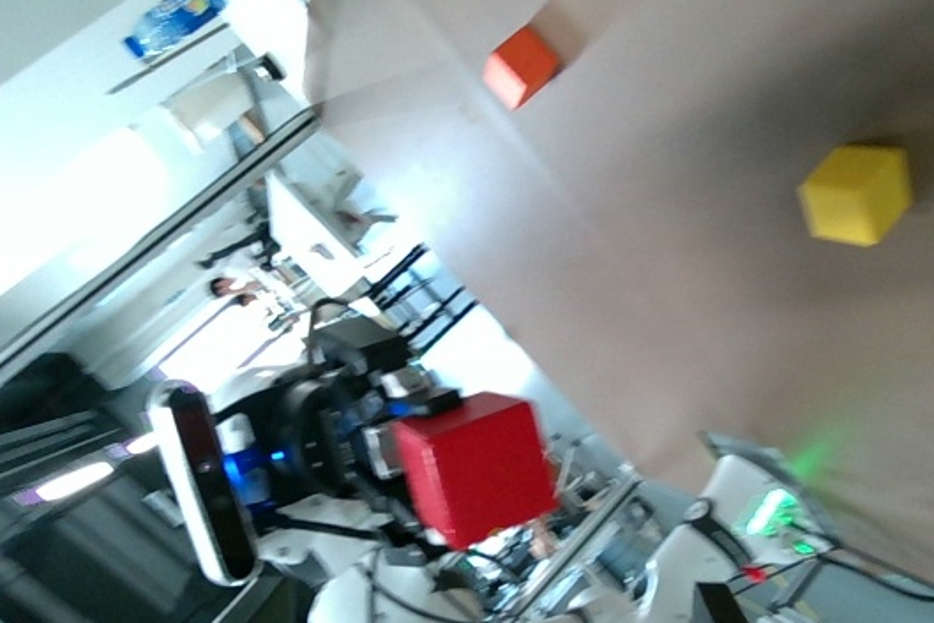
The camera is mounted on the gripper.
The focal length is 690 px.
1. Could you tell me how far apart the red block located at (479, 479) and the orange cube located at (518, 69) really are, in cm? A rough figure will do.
49 centimeters.
